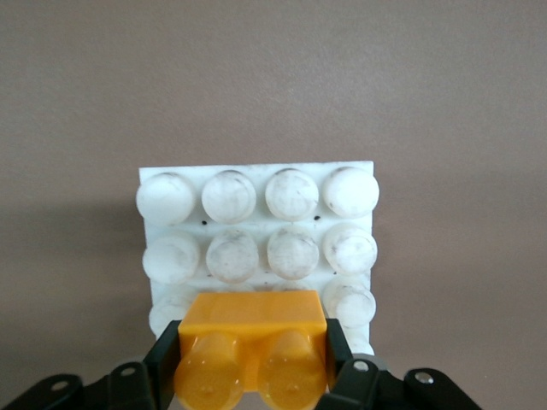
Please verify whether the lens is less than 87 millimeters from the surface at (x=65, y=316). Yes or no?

No.

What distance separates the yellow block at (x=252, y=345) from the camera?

135 millimeters.

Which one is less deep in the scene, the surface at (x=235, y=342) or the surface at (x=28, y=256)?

The surface at (x=235, y=342).

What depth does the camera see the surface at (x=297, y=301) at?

159 millimeters.

